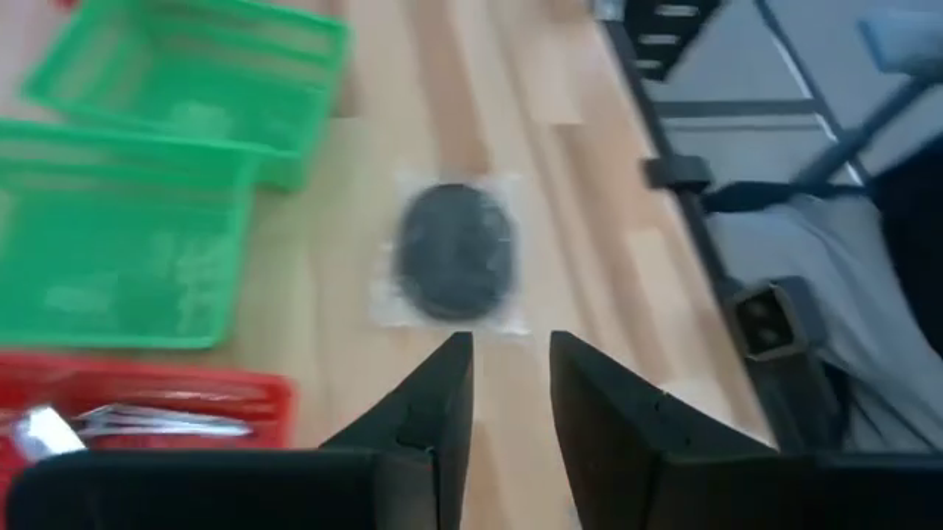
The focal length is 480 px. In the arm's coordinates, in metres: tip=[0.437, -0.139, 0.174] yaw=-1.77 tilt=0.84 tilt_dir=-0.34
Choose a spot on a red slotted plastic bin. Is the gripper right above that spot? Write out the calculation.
Red slotted plastic bin: at (74, 383)
Spot straight below the gripper: (444, 450)
Offset right in the picture ~ -0.172 m
Offset up in the picture ~ 0.020 m
Picture right, in the arm's axes = (cos(yaw), sin(yaw)) = (cos(-1.77), sin(-1.77)) = (-0.198, -0.980)
Picture up, in the arm's axes = (-sin(yaw), cos(yaw)) = (0.980, -0.198)
Move = offset right * picture right + offset up * picture up = -0.172 * (-0.198, -0.980) + 0.020 * (0.980, -0.198) = (0.054, 0.165) m
Target = tip + move = (0.437, -0.139) + (0.054, 0.165) = (0.491, 0.026) m
Distance to move = sqrt(0.054**2 + 0.165**2) = 0.174 m
Lined up (within 0.02 m)? 0.174 >= 0.02, so no
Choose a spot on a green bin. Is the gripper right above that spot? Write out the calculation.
Green bin: at (214, 71)
Spot straight below the gripper: (444, 450)
Offset right in the picture ~ -0.174 m
Offset up in the picture ~ 0.251 m
Picture right, in the arm's axes = (cos(yaw), sin(yaw)) = (cos(-1.77), sin(-1.77)) = (-0.198, -0.980)
Picture up, in the arm's axes = (-sin(yaw), cos(yaw)) = (0.980, -0.198)
Move = offset right * picture right + offset up * picture up = -0.174 * (-0.198, -0.980) + 0.251 * (0.980, -0.198) = (0.280, 0.121) m
Target = tip + move = (0.437, -0.139) + (0.280, 0.121) = (0.717, -0.018) m
Distance to move = sqrt(0.280**2 + 0.121**2) = 0.305 m
Lined up (within 0.02 m)? 0.305 >= 0.02, so no
